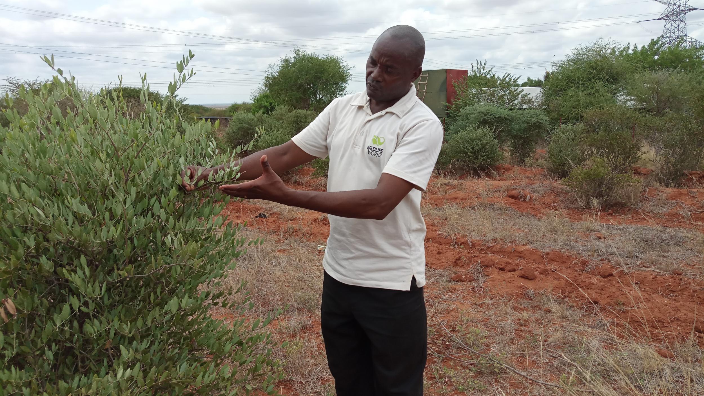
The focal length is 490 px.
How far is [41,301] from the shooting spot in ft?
5.25

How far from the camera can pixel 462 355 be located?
11.2 ft

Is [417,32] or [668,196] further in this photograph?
[668,196]

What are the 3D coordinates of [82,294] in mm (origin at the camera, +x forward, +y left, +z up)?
(1598, 884, -317)

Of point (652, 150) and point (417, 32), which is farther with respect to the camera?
point (652, 150)

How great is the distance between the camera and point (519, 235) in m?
6.03

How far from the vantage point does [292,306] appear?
4.09 meters

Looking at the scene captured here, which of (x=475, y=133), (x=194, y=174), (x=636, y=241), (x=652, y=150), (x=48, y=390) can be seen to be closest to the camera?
(x=48, y=390)

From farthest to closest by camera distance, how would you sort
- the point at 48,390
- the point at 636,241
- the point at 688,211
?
the point at 688,211, the point at 636,241, the point at 48,390

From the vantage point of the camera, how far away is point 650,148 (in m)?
11.2

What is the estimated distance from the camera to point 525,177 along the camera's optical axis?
35.2 ft

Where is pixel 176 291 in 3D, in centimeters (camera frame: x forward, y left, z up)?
(176, 64, -34)

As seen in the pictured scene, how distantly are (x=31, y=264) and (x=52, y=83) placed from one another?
70cm

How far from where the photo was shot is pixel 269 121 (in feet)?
44.9

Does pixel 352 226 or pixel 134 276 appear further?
pixel 352 226

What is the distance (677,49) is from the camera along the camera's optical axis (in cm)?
3400

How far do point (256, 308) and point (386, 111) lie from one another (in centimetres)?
258

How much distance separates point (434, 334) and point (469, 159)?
7705 millimetres

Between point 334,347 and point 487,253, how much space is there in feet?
12.3

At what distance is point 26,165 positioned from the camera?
5.26 feet

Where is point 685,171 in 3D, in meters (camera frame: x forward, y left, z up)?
(9.66, -6.61, 0.53)

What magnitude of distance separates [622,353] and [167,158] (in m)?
3.15

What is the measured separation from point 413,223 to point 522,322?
2.40 meters
